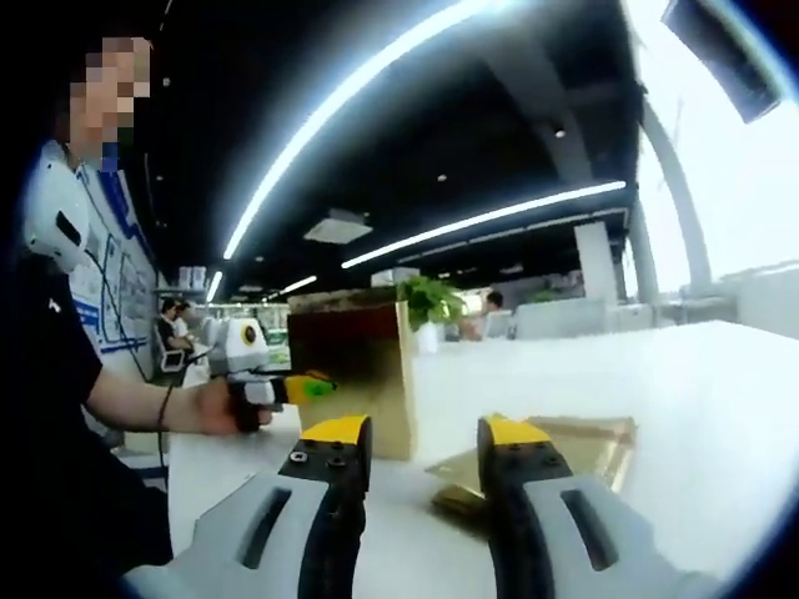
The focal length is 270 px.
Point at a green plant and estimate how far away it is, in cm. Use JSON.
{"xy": [433, 302], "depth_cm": 98.9}
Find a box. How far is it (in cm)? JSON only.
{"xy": [351, 336], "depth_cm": 24.6}
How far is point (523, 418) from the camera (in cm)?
30.0
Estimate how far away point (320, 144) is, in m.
2.447
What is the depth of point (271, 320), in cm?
521.3
